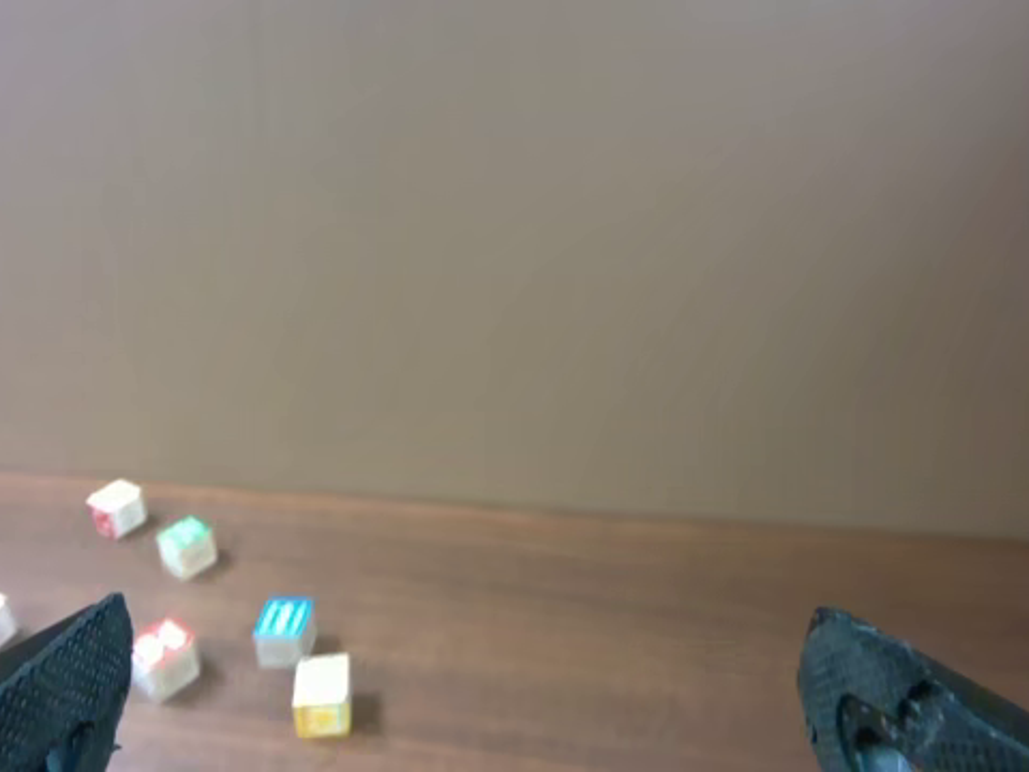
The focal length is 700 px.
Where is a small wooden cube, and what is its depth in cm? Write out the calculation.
Pixel: (324, 672)
Endpoints: (294, 695), (350, 695)
Size in pixels = 350 - 294 = 56 px
Physical size: about 3.1 cm
Depth = focal length * physical size / size in pixels = 700 * 3.1 / 56 = 38.8 cm
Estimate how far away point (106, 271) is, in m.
0.56
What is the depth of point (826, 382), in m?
0.51
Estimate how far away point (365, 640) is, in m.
0.46
